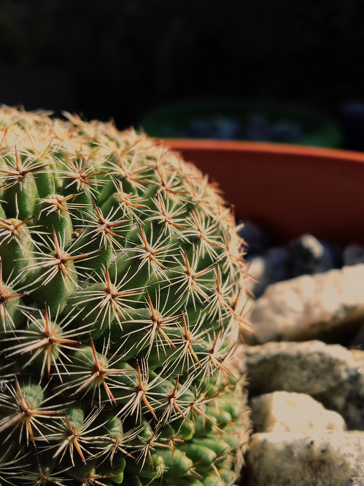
Along its longest axis, how long is the blurred green planter at x=242, y=123? About 10.6 centimeters
Camera distance of the blurred green planter at x=242, y=123? About 41.5 centimeters
Give your best guess for how wide the small pebble at x=309, y=256 is. About 1.4 centimeters
The small pebble at x=309, y=256 — depth? About 23.1 centimeters
